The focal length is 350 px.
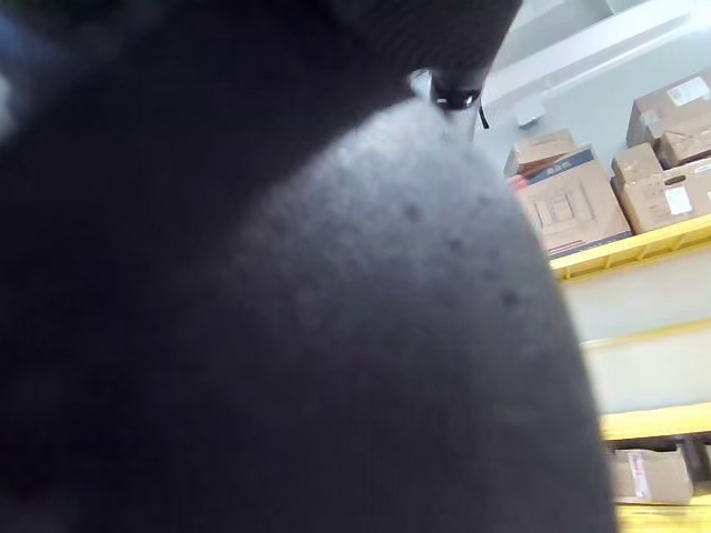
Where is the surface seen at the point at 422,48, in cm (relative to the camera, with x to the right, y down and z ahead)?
(2.3, -6.3, 9.5)

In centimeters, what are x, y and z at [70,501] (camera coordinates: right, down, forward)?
(-6.4, 5.3, 8.4)

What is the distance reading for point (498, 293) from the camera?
0.348 feet

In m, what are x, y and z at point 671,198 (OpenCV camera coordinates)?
(1.255, -0.318, 1.312)

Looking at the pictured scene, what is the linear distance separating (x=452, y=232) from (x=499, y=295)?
2.4 cm

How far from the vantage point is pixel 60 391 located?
8.7cm

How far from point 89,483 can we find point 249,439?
3.9 centimetres

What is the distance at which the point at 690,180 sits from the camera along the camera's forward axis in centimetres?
127.6

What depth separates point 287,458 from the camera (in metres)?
0.089

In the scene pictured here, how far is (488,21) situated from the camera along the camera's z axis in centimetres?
8.3

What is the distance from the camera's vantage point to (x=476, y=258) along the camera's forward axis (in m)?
0.107

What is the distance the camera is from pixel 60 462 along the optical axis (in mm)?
85

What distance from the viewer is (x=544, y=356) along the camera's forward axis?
4.08 inches

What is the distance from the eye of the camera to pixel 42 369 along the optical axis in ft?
0.286
